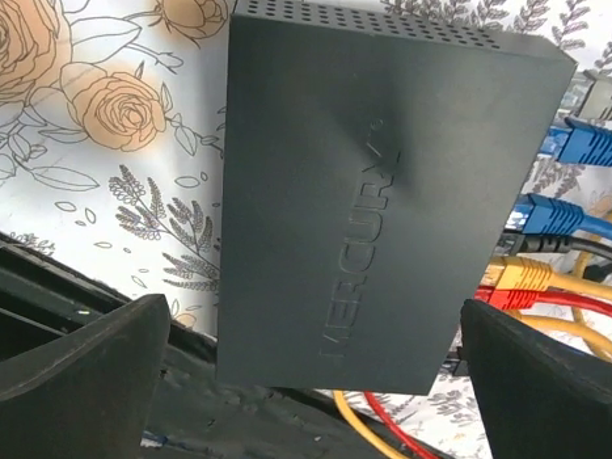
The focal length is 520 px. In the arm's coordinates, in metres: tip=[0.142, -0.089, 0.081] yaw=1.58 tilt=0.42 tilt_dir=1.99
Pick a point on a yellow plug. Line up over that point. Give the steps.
Yellow plug: at (518, 274)
Where the gripper would land: (272, 233)
Offset right in the picture ≈ 0.094 m
Offset up in the picture ≈ -0.032 m
Picture right, in the arm's axes = (cos(yaw), sin(yaw)) = (cos(1.58), sin(1.58)) = (-0.009, 1.000)
Picture up, in the arm's axes = (-sin(yaw), cos(yaw)) = (-1.000, -0.009)
Move = offset right × picture right + offset up × picture up = 0.094 × (-0.009, 1.000) + (-0.032) × (-1.000, -0.009) = (0.031, 0.094) m
Goal = tip + move = (0.142, -0.089) + (0.031, 0.094) = (0.173, 0.005) m
Length of the move = √(0.031² + 0.094²) = 0.099 m
Lined up before the move (within 0.02 m)? 0.099 ≥ 0.02, so no
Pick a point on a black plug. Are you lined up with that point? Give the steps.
Black plug: at (539, 243)
Where the gripper would land: (272, 233)
Offset right in the picture ≈ 0.100 m
Offset up in the picture ≈ -0.018 m
Picture right, in the arm's axes = (cos(yaw), sin(yaw)) = (cos(1.58), sin(1.58)) = (-0.009, 1.000)
Picture up, in the arm's axes = (-sin(yaw), cos(yaw)) = (-1.000, -0.009)
Move = offset right × picture right + offset up × picture up = 0.100 × (-0.009, 1.000) + (-0.018) × (-1.000, -0.009) = (0.017, 0.100) m
Goal = tip + move = (0.142, -0.089) + (0.017, 0.100) = (0.159, 0.011) m
Length of the move = √(0.017² + 0.100²) = 0.101 m
Lined up (within 0.02 m)? 0.101 ≥ 0.02, so no
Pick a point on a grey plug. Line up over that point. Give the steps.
Grey plug: at (610, 95)
Where the gripper would land: (272, 233)
Offset right in the picture ≈ 0.106 m
Offset up in the picture ≈ 0.042 m
Picture right, in the arm's axes = (cos(yaw), sin(yaw)) = (cos(1.58), sin(1.58)) = (-0.009, 1.000)
Picture up, in the arm's axes = (-sin(yaw), cos(yaw)) = (-1.000, -0.009)
Move = offset right × picture right + offset up × picture up = 0.106 × (-0.009, 1.000) + 0.042 × (-1.000, -0.009) = (-0.043, 0.106) m
Goal = tip + move = (0.142, -0.089) + (-0.043, 0.106) = (0.099, 0.017) m
Length of the move = √((-0.043)² + 0.106²) = 0.114 m
Lined up before the move (within 0.02 m)? 0.114 ≥ 0.02, so no
